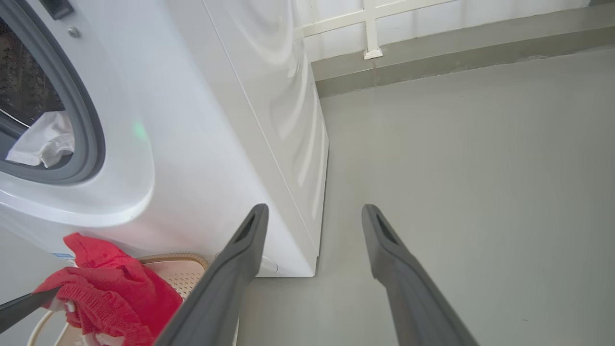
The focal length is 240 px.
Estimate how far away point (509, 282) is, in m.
0.360
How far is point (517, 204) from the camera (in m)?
0.444
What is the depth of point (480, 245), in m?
0.412
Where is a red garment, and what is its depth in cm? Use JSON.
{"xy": [110, 293], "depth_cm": 29.2}
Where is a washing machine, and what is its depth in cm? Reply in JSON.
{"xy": [216, 120], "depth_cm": 20.7}
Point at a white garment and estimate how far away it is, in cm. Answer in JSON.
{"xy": [43, 141], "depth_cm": 35.1}
